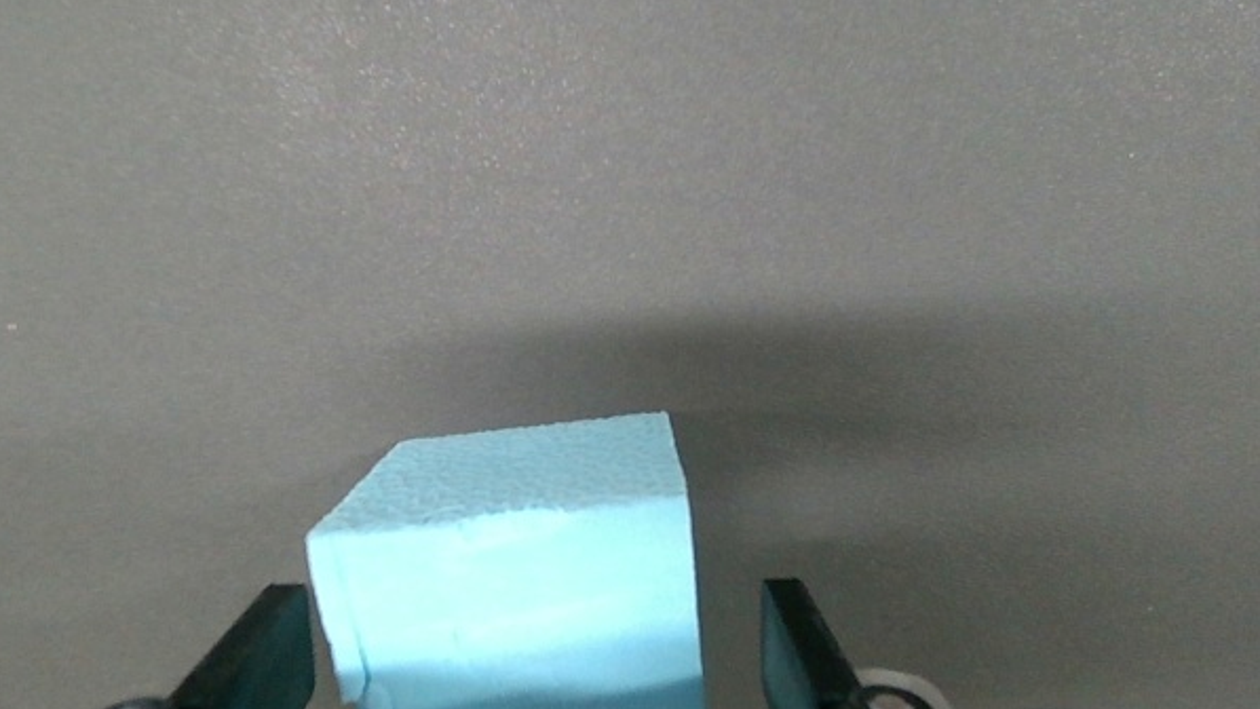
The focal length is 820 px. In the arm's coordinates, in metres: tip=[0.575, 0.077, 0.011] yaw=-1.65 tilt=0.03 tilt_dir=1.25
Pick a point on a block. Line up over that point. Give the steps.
Block: at (511, 606)
Going straight down, the gripper lands at: (539, 639)
Error right in the image ≈ 0.001 m
Error up in the image ≈ 0.027 m
Image right, in the arm's axes = (cos(yaw), sin(yaw)) = (cos(-1.65), sin(-1.65)) = (-0.079, -0.997)
Image up, in the arm's axes = (-sin(yaw), cos(yaw)) = (0.997, -0.079)
Move = error right × image right + error up × image up = 0.001 × (-0.079, -0.997) + 0.027 × (0.997, -0.079) = (0.027, -0.003) m
New position = tip + move = (0.575, 0.077) + (0.027, -0.003) = (0.602, 0.074) m
Length of the move = √(0.027² + (-0.003)²) = 0.027 m
Lined up to begin with (within 0.02 m)? 0.027 ≥ 0.02, so no
